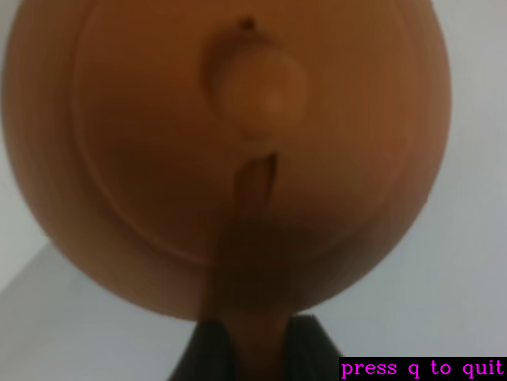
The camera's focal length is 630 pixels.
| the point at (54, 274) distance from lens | 403 millimeters |
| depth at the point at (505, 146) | 334 millimeters |
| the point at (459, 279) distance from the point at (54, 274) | 254 millimeters |
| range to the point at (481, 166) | 336 millimeters |
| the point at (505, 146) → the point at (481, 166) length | 15 millimeters |
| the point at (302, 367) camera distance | 97 millimeters |
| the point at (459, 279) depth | 389 millimeters |
